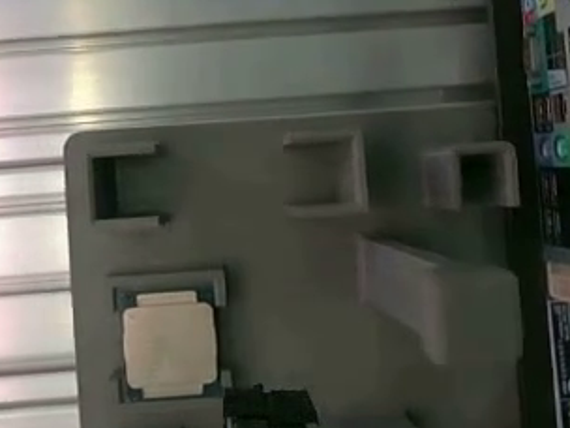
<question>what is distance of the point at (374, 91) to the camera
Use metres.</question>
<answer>0.377</answer>
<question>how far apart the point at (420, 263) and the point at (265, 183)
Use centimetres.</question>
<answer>11.9</answer>
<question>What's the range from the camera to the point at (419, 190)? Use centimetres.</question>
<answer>37.5</answer>
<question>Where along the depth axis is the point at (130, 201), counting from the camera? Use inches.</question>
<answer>14.2</answer>
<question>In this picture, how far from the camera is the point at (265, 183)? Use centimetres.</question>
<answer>36.7</answer>
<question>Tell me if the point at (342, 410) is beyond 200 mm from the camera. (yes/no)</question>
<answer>Yes</answer>
